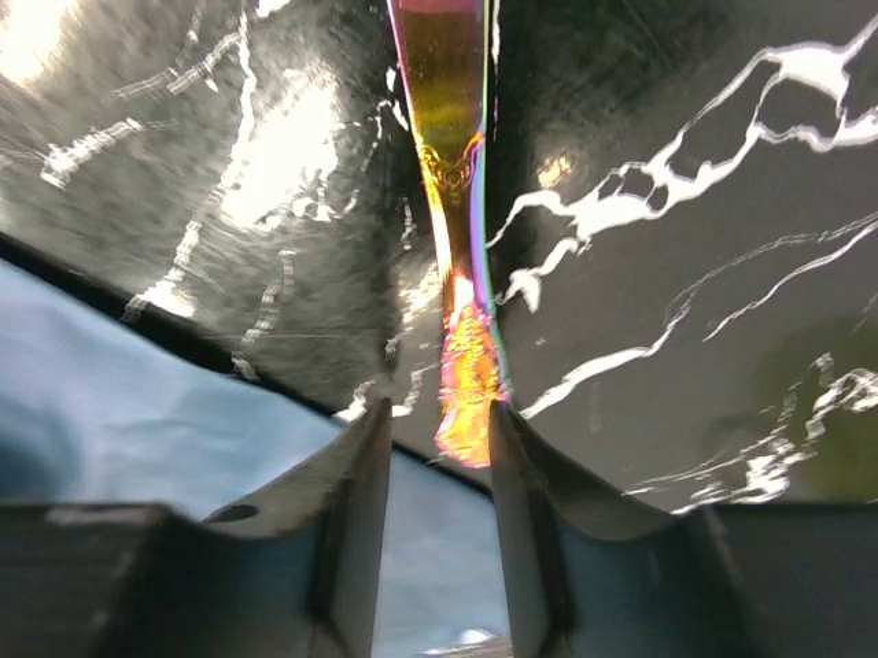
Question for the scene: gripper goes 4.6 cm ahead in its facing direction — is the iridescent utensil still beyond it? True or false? false
